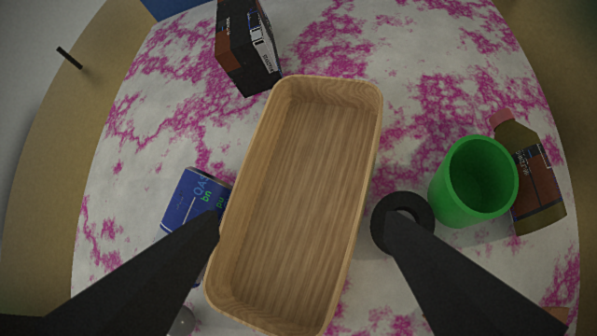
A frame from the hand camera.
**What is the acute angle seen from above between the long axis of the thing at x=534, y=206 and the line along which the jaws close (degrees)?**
80°

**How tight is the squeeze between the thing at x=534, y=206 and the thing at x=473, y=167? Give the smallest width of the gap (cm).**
1.0 centimetres

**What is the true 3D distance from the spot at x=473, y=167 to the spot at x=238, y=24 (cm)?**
31.4 centimetres

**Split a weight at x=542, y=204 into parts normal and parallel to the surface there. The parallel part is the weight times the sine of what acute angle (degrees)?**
27°

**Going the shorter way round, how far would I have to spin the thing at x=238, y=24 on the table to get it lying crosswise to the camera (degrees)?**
78°

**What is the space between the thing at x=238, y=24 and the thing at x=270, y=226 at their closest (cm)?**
4.0 centimetres

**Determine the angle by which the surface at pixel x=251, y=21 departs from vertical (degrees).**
90°

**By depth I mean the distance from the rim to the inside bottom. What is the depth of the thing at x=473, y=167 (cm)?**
6.8 centimetres

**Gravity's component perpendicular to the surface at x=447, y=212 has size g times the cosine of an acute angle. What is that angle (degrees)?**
88°

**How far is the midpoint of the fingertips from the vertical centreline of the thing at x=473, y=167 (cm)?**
13.9 centimetres

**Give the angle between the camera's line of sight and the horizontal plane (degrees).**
65°

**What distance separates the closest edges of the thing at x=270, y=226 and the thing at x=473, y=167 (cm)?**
6.0 centimetres

